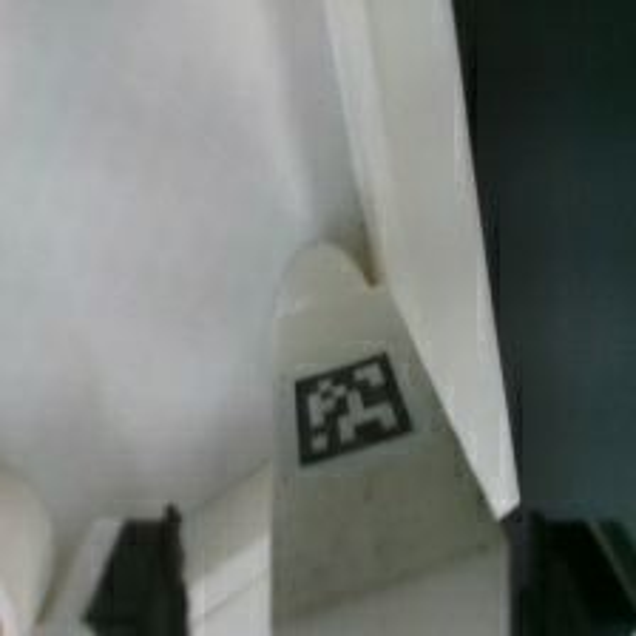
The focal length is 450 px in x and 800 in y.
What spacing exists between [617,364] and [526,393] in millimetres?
36

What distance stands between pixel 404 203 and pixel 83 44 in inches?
3.72

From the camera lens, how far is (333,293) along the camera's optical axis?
0.131m

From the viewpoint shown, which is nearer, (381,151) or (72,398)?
(381,151)

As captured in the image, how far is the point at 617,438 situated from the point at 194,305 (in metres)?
0.162

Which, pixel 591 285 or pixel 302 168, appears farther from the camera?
pixel 591 285

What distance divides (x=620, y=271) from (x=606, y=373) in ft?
0.073

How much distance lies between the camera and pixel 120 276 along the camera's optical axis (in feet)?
0.461

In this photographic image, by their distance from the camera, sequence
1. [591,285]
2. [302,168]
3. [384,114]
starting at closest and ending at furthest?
[384,114] → [302,168] → [591,285]

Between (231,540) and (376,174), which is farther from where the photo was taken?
(231,540)

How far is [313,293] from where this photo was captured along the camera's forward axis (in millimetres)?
135

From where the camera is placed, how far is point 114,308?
0.465 ft

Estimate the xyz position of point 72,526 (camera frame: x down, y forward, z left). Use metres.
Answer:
(0.041, 0.152, 0.084)

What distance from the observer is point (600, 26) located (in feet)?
0.486

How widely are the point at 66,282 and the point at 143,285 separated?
0.022 m

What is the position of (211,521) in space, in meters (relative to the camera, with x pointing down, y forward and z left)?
(0.039, 0.150, 0.037)

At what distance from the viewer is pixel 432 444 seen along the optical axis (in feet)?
0.245

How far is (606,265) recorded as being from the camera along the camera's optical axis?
0.534ft

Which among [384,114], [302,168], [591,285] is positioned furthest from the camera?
[591,285]

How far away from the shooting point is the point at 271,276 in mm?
146

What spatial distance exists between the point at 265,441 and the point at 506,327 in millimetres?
89

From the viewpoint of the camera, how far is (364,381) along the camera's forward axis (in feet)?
0.300

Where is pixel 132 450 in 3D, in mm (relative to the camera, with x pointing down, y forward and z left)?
(26, 150, 64)
